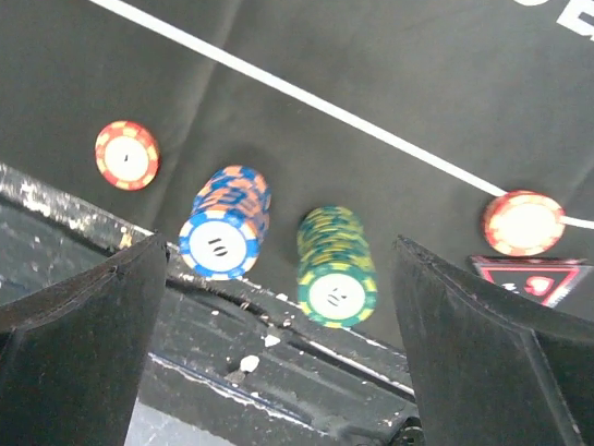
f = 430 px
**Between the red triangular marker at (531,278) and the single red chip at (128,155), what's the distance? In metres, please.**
0.265 metres

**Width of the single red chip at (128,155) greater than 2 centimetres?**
yes

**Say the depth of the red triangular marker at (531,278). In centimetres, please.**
26.7 centimetres

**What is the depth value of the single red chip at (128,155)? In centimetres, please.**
26.6 centimetres

